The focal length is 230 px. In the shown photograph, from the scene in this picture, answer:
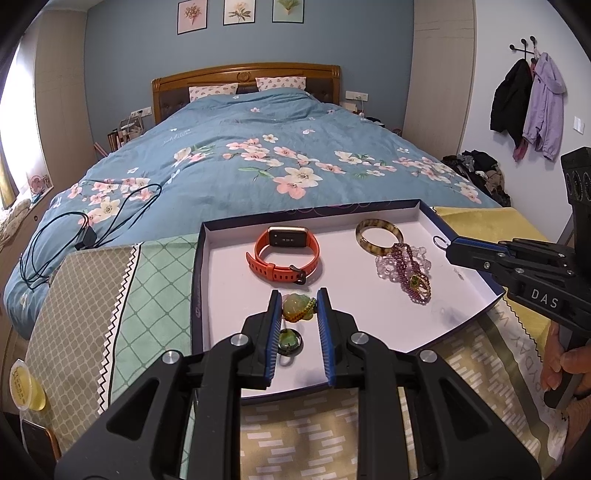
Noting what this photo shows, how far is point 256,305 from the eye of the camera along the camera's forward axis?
193 mm

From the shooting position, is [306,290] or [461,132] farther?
[461,132]

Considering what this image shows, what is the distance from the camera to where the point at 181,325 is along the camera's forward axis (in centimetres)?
17.0

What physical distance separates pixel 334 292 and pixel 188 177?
454 mm

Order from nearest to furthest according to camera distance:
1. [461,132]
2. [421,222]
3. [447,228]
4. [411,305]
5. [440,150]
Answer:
[411,305] → [447,228] → [421,222] → [461,132] → [440,150]

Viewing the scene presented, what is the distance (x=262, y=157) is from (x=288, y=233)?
1.388 ft

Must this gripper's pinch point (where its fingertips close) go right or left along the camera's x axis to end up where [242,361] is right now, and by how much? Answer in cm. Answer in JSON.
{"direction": "left", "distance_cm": 2.0}

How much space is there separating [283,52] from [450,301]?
7.500 ft

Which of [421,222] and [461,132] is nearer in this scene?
[421,222]

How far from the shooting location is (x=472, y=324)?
0.171m

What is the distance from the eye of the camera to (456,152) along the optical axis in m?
1.551

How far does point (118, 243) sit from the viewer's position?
0.353m

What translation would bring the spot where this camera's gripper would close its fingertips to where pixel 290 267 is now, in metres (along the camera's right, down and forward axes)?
(-0.007, -0.009, 0.071)

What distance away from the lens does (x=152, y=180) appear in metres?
0.630

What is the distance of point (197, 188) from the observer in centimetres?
44.9

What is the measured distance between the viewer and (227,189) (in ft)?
1.482

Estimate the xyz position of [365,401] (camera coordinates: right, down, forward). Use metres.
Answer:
(0.019, 0.048, 0.051)

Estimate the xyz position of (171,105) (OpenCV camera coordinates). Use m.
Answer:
(-1.164, -1.219, 1.598)

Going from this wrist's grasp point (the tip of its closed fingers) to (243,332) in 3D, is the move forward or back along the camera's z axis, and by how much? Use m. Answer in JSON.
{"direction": "back", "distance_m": 0.042}

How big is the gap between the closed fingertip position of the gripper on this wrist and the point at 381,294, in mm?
111

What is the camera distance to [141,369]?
0.423 ft

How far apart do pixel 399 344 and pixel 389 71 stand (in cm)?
263.4

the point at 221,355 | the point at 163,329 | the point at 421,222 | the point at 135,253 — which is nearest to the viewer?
the point at 221,355

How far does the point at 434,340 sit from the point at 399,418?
0.408 feet

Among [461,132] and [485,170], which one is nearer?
[485,170]

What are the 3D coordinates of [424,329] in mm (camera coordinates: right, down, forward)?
(116, 84, 173)

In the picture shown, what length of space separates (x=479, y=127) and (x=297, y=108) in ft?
4.846
